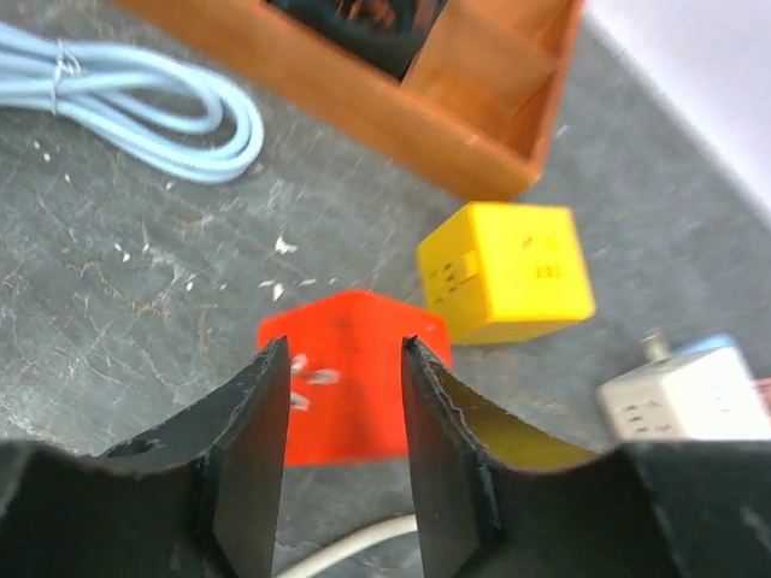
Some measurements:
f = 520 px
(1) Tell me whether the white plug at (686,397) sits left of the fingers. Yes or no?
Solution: No.
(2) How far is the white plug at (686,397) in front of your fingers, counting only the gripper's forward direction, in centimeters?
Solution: Approximately 4.2 cm.
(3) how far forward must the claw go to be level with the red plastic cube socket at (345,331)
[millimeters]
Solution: Approximately 31 mm.
